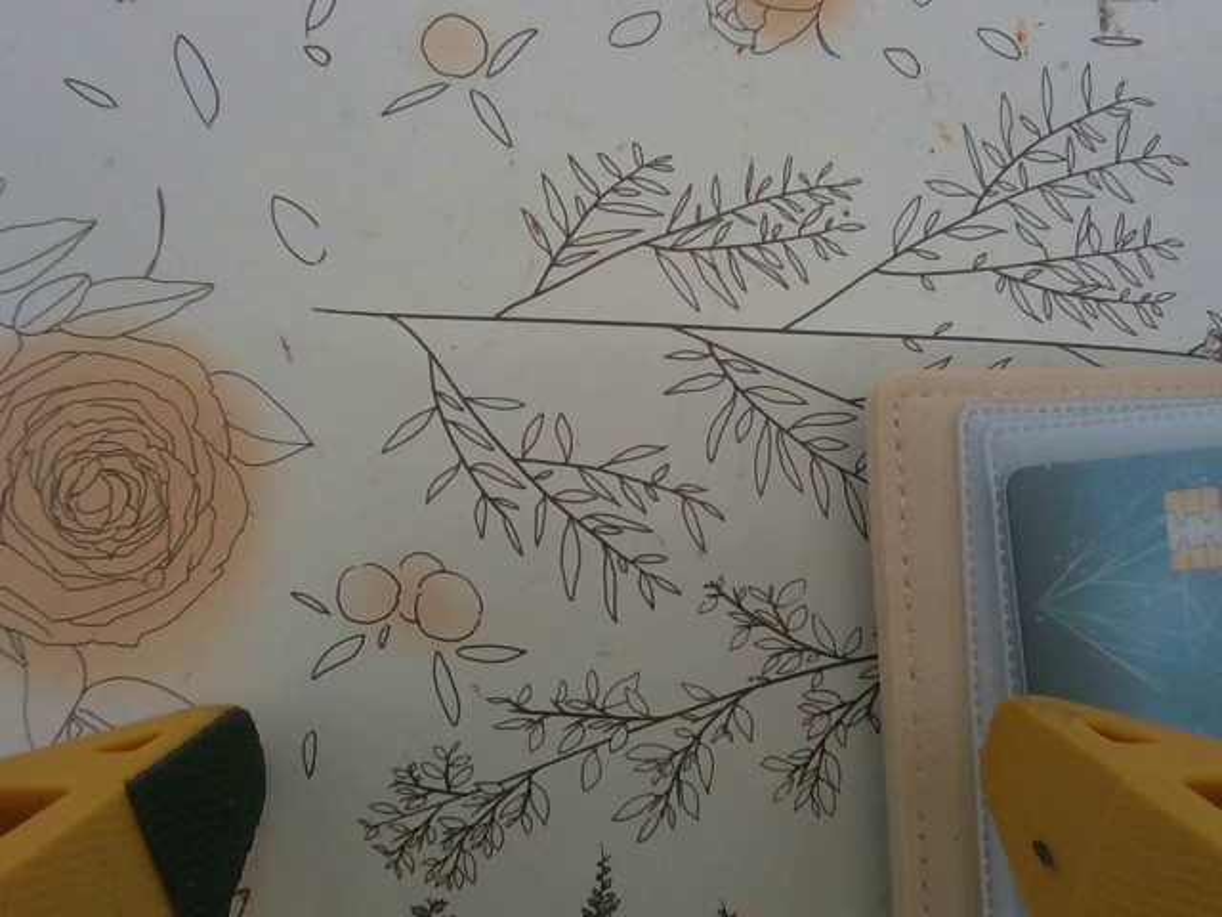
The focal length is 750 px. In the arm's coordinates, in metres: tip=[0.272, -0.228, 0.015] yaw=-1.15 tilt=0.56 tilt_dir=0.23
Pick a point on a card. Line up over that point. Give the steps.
Card: at (1127, 574)
Where the gripper would land: (611, 723)
Offset right in the image ≈ 0.070 m
Offset up in the image ≈ 0.018 m
Image right, in the arm's axes = (cos(yaw), sin(yaw)) = (cos(-1.15), sin(-1.15)) = (0.408, -0.913)
Image up, in the arm's axes = (-sin(yaw), cos(yaw)) = (0.913, 0.408)
Move = offset right × image right + offset up × image up = 0.070 × (0.408, -0.913) + 0.018 × (0.913, 0.408) = (0.045, -0.057) m
Goal = tip + move = (0.272, -0.228) + (0.045, -0.057) = (0.317, -0.285) m
Distance to move = √(0.045² + (-0.057)²) = 0.073 m
Already lined up (within 0.02 m)? 0.073 ≥ 0.02, so no
